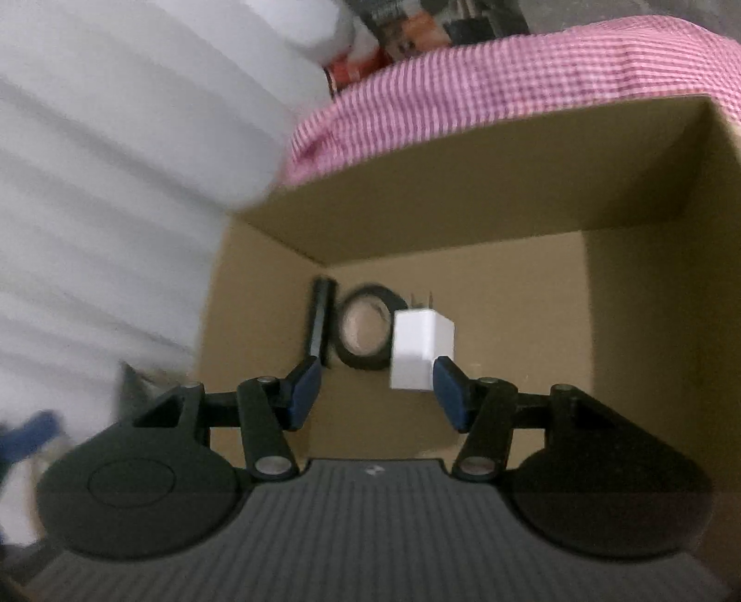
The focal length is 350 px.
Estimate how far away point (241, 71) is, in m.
1.137
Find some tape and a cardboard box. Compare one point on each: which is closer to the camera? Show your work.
Tape: at (364, 327), depth ≈ 30.5 cm
Cardboard box: at (577, 243), depth ≈ 23.6 cm
Comparison: 23.6 < 30.5
Closer: cardboard box
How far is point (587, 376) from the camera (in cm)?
20.5
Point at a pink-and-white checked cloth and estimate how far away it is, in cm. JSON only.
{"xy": [441, 92], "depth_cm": 33.7}
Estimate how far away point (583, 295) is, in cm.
22.4
